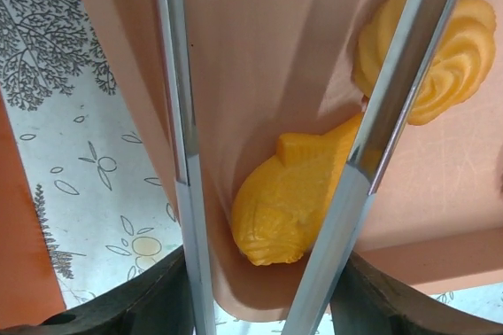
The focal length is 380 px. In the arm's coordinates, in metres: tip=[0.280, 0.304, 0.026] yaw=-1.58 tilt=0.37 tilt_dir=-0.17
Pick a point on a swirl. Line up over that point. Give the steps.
Swirl: at (466, 53)
Going straight down, the gripper lands at: (262, 247)
Error right in the picture ~ 0.057 m
Error up in the picture ~ 0.073 m
Picture right, in the arm's axes = (cos(yaw), sin(yaw)) = (cos(-1.58), sin(-1.58)) = (-0.009, -1.000)
Picture up, in the arm's axes = (-sin(yaw), cos(yaw)) = (1.000, -0.009)
Move = error right * picture right + error up * picture up = 0.057 * (-0.009, -1.000) + 0.073 * (1.000, -0.009) = (0.072, -0.058) m
New position = tip + move = (0.280, 0.304) + (0.072, -0.058) = (0.352, 0.246) m
Distance to move = sqrt(0.072**2 + (-0.058)**2) = 0.092 m
Lined up to begin with (within 0.02 m)? 0.092 >= 0.02, so no
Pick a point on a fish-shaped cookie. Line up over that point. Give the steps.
Fish-shaped cookie: at (283, 198)
Going straight down, the gripper lands at: (262, 247)
Error right in the picture ~ 0.007 m
Error up in the picture ~ 0.027 m
Picture right, in the arm's axes = (cos(yaw), sin(yaw)) = (cos(-1.58), sin(-1.58)) = (-0.009, -1.000)
Picture up, in the arm's axes = (-sin(yaw), cos(yaw)) = (1.000, -0.009)
Move = error right * picture right + error up * picture up = 0.007 * (-0.009, -1.000) + 0.027 * (1.000, -0.009) = (0.027, -0.007) m
New position = tip + move = (0.280, 0.304) + (0.027, -0.007) = (0.307, 0.297) m
Distance to move = sqrt(0.027**2 + (-0.007)**2) = 0.028 m
Lined up to begin with (within 0.02 m)? 0.028 >= 0.02, so no
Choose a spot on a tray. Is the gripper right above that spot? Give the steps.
Tray: at (444, 237)
Going straight down, the gripper lands at: (262, 247)
Error right in the picture ~ 0.075 m
Error up in the picture ~ -0.001 m
Picture right, in the arm's axes = (cos(yaw), sin(yaw)) = (cos(-1.58), sin(-1.58)) = (-0.009, -1.000)
Picture up, in the arm's axes = (-sin(yaw), cos(yaw)) = (1.000, -0.009)
Move = error right * picture right + error up * picture up = 0.075 * (-0.009, -1.000) + (-0.001) * (1.000, -0.009) = (-0.002, -0.075) m
New position = tip + move = (0.280, 0.304) + (-0.002, -0.075) = (0.278, 0.229) m
Distance to move = sqrt((-0.002)**2 + (-0.075)**2) = 0.075 m
Lined up (within 0.02 m)? 0.075 >= 0.02, so no
